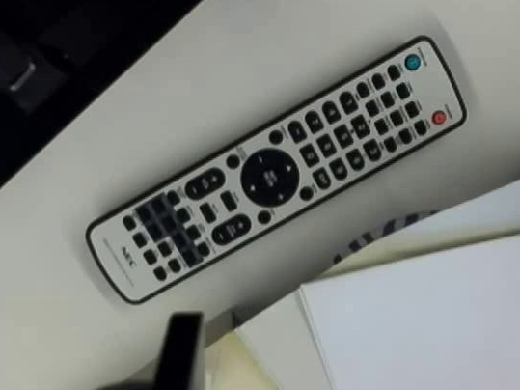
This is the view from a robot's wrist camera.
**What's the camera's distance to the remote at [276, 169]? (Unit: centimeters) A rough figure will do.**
Looks like 38 centimeters.

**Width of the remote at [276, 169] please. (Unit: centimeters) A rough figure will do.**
I'd estimate 5 centimeters.

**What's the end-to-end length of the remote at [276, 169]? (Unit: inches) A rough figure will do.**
8 inches.

